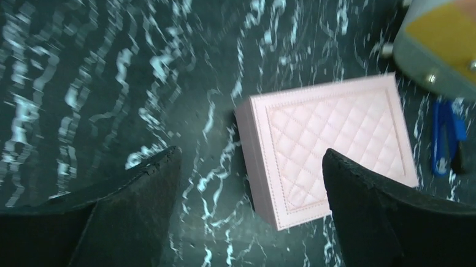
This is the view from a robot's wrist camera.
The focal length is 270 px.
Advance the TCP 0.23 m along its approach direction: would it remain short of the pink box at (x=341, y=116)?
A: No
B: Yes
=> A
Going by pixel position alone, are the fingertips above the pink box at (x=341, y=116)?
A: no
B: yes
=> A
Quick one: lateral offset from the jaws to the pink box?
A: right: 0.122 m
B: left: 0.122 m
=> A
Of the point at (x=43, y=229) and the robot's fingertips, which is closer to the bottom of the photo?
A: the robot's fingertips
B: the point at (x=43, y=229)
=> B
